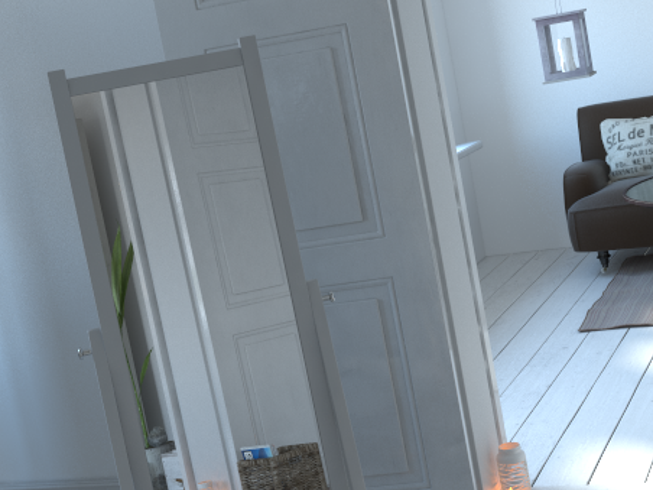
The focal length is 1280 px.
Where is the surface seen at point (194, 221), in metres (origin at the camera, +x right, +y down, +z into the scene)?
(-0.31, -0.05, 3.01)

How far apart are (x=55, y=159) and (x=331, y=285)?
1051 millimetres

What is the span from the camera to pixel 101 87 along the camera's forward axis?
295 centimetres

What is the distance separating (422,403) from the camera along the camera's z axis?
3.66 meters

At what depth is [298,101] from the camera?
357 cm

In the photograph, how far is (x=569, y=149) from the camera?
7473 millimetres

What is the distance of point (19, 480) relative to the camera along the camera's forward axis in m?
4.43

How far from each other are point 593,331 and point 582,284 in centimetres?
98

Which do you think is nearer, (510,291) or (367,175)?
(367,175)

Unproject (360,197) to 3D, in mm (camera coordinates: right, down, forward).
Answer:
(96, -134, 3590)

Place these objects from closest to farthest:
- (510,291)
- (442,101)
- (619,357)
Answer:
1. (442,101)
2. (619,357)
3. (510,291)

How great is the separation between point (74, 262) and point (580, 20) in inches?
117

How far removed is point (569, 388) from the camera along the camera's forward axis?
487cm

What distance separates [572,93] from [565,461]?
3.70m

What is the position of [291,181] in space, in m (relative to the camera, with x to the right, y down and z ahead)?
(-0.10, -0.18, 3.62)

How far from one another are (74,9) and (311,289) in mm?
1427

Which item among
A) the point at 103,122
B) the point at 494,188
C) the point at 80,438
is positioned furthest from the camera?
the point at 494,188

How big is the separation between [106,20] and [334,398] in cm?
153

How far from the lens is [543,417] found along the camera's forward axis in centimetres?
459

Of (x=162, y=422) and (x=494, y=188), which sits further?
(x=494, y=188)

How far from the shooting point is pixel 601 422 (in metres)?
4.41

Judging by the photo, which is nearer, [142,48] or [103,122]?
[103,122]

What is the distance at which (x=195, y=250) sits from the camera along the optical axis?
3.01m
